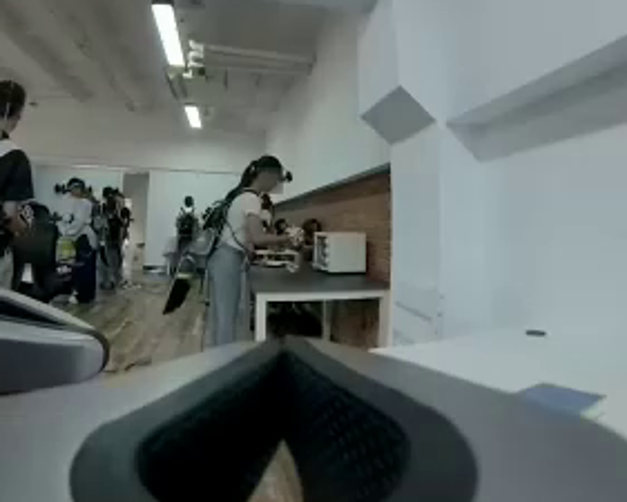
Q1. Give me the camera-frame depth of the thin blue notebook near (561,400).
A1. 52.6 cm

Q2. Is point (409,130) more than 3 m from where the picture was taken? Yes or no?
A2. No

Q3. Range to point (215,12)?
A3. 255.4 cm

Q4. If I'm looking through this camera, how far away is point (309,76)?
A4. 328.1 cm

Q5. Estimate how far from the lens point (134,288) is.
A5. 466.4 cm

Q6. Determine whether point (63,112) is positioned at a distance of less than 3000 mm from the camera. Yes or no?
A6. No

